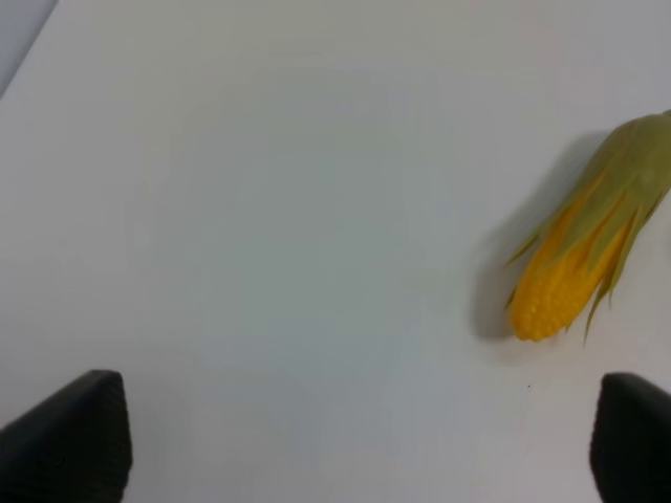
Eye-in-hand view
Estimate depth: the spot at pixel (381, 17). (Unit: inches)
19.8 inches
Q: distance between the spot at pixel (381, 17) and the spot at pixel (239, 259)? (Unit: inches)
9.2 inches
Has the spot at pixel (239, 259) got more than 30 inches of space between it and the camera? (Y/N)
N
